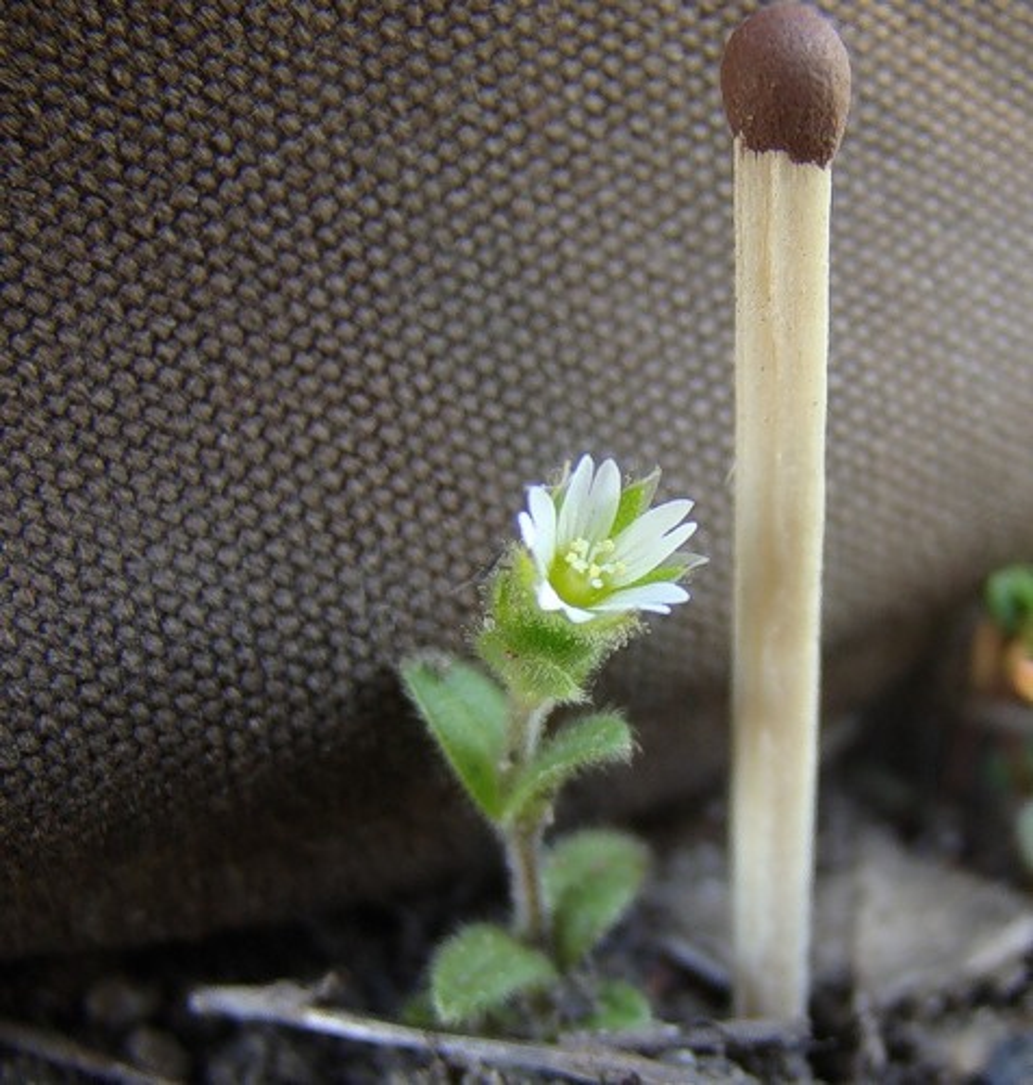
[request] How far does the small plant at column 532, row 760 sit from the green leaf at column 463, row 721 in m?
[reply] 0.002
[request] How far does the flower petal at column 645, row 597 sit from the plant stem at column 528, row 832 in m?
[reply] 0.008
[request] Okay, and how long is the small plant at column 532, row 760 in m?
[reply] 0.014
[request] Estimate how far from the lens the white flower at column 606, row 545 is. Use m.
[reply] 0.050
[request] distance camera the green leaf at column 463, row 721
Use m.
[reply] 0.053
